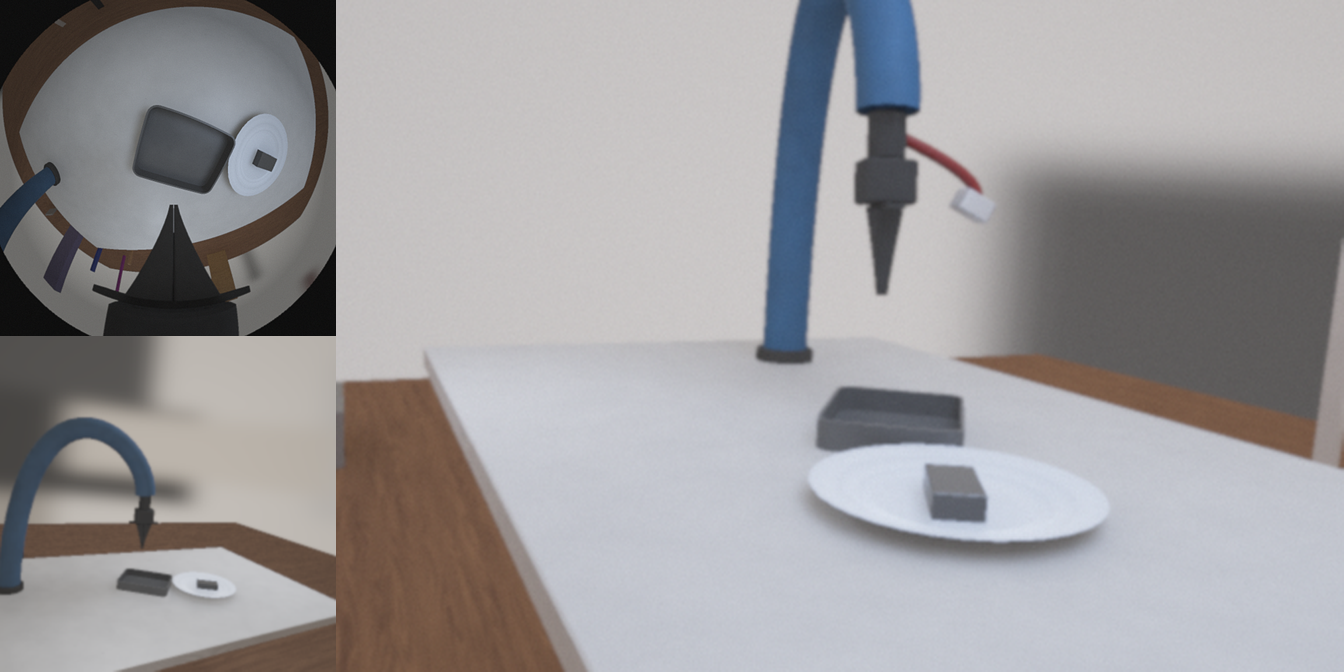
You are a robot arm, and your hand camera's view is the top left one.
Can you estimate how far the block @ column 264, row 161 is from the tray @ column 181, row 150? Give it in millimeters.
Roughly 221 millimeters.

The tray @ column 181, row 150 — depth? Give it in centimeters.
Roughly 23.9 centimeters.

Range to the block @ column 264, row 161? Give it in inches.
I'd say 8.8 inches.

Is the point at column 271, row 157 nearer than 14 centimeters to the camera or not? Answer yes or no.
No.

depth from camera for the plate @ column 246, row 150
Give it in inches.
Around 9.2 inches.

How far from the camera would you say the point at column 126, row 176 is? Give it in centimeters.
Depth: 27.0 centimeters.

